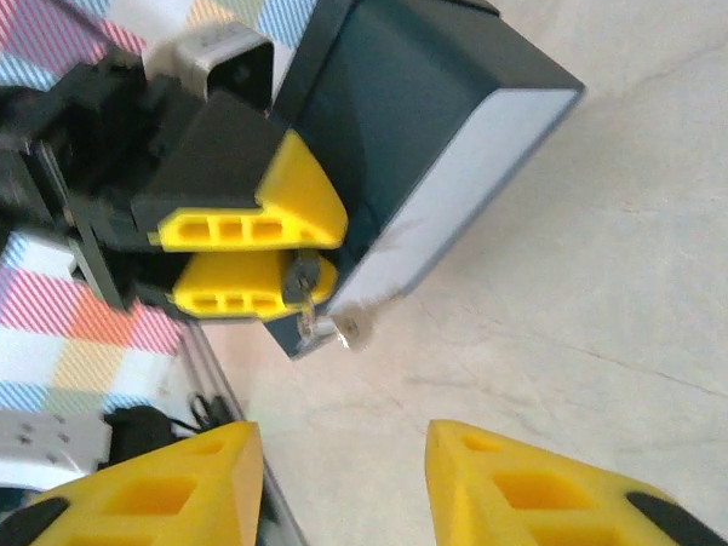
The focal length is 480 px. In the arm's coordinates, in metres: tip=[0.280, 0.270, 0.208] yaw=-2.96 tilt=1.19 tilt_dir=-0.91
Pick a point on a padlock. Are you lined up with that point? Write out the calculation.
Padlock: pixel (302, 276)
Going straight down, the gripper lands at: (688, 492)
Offset right in the image ≈ -0.049 m
Offset up in the image ≈ 0.066 m
Image right, in the arm's axes = (cos(yaw), sin(yaw)) = (cos(-2.96), sin(-2.96)) = (-0.984, -0.181)
Image up, in the arm's axes = (-sin(yaw), cos(yaw)) = (0.181, -0.984)
Move = offset right × image right + offset up × image up = -0.049 × (-0.984, -0.181) + 0.066 × (0.181, -0.984) = (0.060, -0.056) m
Goal = tip + move = (0.280, 0.270) + (0.060, -0.056) = (0.340, 0.214) m
Length of the move = √(0.060² + (-0.056)²) = 0.082 m
Lined up (within 0.02 m)? 0.082 ≥ 0.02, so no
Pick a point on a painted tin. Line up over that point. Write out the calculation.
Painted tin: pixel (425, 132)
Going straight down, the gripper lands at: (688, 492)
Offset right in the image ≈ 0.005 m (as if seen from straight overhead; perspective puts the point's pixel left of the landing spot)
Offset up in the image ≈ 0.101 m
Image right, in the arm's axes = (cos(yaw), sin(yaw)) = (cos(-2.96), sin(-2.96)) = (-0.984, -0.181)
Image up, in the arm's axes = (-sin(yaw), cos(yaw)) = (0.181, -0.984)
Move = offset right × image right + offset up × image up = 0.005 × (-0.984, -0.181) + 0.101 × (0.181, -0.984) = (0.013, -0.100) m
Goal = tip + move = (0.280, 0.270) + (0.013, -0.100) = (0.293, 0.170) m
Length of the move = √(0.013² + (-0.100)²) = 0.101 m
Lined up to begin with (within 0.02 m)? 0.101 ≥ 0.02, so no
